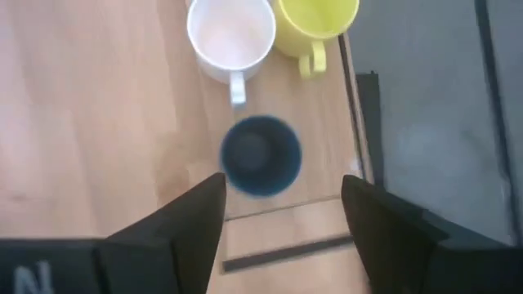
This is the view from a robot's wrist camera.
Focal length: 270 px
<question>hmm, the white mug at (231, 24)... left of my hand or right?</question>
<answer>Left</answer>
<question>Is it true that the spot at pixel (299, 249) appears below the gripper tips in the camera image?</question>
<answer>Yes</answer>
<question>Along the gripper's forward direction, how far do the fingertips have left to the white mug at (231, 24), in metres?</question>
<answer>0.194 m</answer>
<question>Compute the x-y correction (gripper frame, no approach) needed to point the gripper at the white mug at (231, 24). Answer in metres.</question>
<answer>Left 0.040 m and up 0.076 m</answer>
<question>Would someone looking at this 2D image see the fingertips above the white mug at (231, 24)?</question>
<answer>No</answer>
